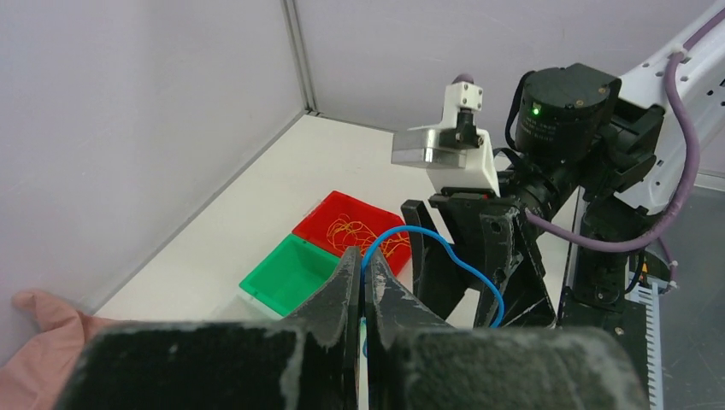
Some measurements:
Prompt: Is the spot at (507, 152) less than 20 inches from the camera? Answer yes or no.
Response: Yes.

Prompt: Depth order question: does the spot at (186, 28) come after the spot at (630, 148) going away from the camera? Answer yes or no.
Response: Yes.

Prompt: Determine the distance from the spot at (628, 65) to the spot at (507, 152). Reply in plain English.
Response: Straight-line distance, the spot at (628, 65) to the spot at (507, 152): 22.1 inches.

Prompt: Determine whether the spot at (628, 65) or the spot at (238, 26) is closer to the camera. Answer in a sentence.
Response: Comparing how far the spot at (628, 65) and the spot at (238, 26) are from the camera, the nearer is the spot at (628, 65).

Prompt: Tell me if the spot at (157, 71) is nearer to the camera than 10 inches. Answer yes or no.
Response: No.

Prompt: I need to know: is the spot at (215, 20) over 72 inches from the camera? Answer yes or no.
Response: No.

